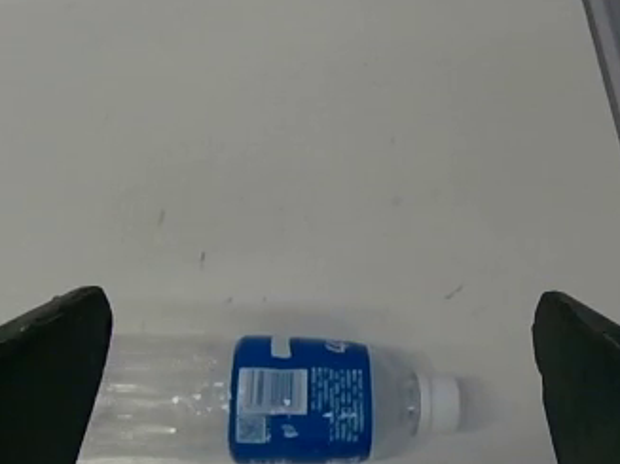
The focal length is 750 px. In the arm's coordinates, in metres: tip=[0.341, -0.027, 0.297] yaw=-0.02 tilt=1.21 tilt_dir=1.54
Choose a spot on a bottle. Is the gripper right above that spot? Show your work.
Bottle: pixel (264, 398)
Spot straight below the gripper: (323, 405)
Error right in the picture ≈ -0.028 m
Error up in the picture ≈ 0.001 m
Picture right, in the arm's axes = (cos(yaw), sin(yaw)) = (cos(-0.02), sin(-0.02)) = (1.000, -0.020)
Picture up, in the arm's axes = (-sin(yaw), cos(yaw)) = (0.020, 1.000)
Move = error right × picture right + error up × picture up = -0.028 × (1.000, -0.020) + 0.001 × (0.020, 1.000) = (-0.028, 0.002) m
New position = tip + move = (0.341, -0.027) + (-0.028, 0.002) = (0.313, -0.025) m
Length of the move = √((-0.028)² + 0.002²) = 0.028 m
Lined up (within 0.02 m)? 0.028 ≥ 0.02, so no
